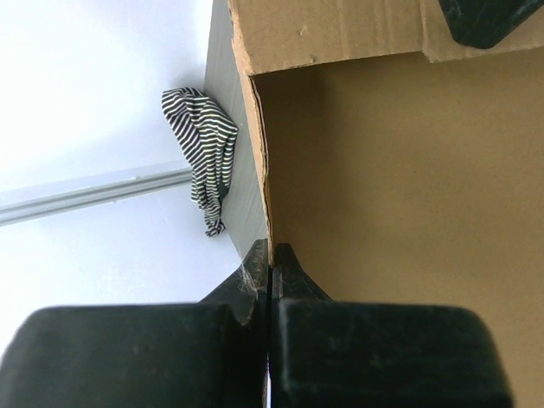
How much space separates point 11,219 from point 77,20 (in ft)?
1.423

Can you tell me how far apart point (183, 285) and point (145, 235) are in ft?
0.476

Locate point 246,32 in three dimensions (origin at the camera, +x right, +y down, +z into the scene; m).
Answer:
(-0.007, -0.049, 0.097)

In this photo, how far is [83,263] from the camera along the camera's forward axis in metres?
0.675

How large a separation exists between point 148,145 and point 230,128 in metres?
0.270

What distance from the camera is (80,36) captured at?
50.1 centimetres

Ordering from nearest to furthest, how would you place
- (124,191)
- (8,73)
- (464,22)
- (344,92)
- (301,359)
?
(301,359)
(464,22)
(344,92)
(8,73)
(124,191)

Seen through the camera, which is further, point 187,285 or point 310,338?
point 187,285

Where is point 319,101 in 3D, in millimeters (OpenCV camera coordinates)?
(25, -54, 177)

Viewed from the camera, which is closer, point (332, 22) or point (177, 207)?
point (332, 22)

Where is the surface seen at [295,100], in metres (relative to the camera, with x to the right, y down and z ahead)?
(0.012, -0.053, 0.174)

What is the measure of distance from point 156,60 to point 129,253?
38.9 cm

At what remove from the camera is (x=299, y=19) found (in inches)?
3.85

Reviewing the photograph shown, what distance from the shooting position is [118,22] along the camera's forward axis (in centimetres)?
51.0

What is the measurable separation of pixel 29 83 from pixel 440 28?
61.1 cm

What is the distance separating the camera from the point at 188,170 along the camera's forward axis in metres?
0.851

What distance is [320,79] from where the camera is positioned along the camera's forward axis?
6.92 inches

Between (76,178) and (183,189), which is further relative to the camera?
(183,189)

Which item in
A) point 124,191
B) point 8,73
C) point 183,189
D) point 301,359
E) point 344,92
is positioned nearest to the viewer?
point 301,359

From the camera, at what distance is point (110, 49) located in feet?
1.756

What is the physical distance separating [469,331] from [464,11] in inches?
3.69

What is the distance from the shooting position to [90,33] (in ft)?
1.651

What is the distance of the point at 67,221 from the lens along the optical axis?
71.7cm
